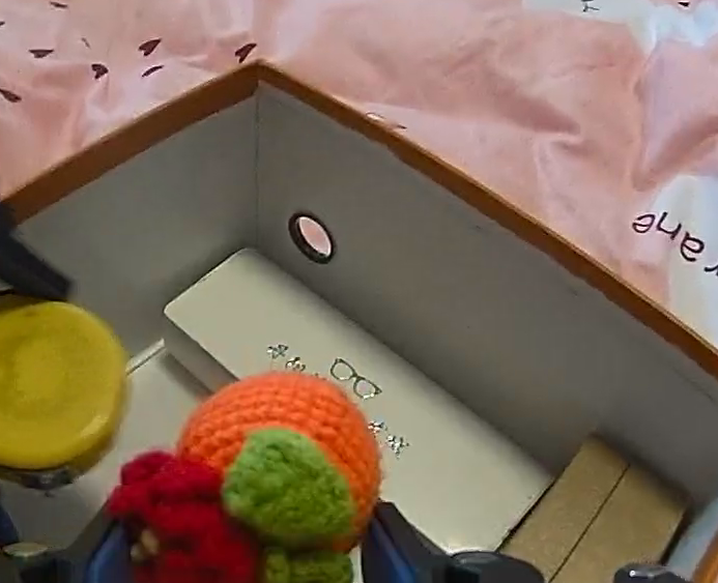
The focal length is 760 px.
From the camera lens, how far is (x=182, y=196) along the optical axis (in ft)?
0.902

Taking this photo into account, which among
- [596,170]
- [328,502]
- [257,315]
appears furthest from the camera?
[596,170]

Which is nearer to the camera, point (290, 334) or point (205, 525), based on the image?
point (205, 525)

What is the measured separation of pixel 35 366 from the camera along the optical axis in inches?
7.56

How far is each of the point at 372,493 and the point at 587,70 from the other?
0.386m

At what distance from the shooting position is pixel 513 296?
241 millimetres

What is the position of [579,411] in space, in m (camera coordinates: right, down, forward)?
(0.073, 0.038, 0.246)

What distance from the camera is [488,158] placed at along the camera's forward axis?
405 millimetres

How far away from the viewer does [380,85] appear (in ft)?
1.423

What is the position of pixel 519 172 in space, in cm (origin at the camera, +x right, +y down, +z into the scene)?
(8.6, -6.3, 40.3)

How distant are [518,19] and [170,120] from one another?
0.293m

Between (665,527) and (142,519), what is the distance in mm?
172

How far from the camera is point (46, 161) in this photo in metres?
0.342

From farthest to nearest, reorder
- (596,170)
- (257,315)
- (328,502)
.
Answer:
(596,170), (257,315), (328,502)

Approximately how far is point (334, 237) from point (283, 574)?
0.183 meters

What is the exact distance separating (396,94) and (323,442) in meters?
0.336

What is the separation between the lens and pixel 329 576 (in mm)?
120

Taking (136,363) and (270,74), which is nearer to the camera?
(270,74)

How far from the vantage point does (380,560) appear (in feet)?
0.376

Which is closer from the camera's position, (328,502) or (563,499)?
(328,502)

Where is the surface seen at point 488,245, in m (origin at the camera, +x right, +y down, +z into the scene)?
(0.040, -0.014, 0.236)

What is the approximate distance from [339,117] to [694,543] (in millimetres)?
170

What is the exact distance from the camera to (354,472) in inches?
4.93
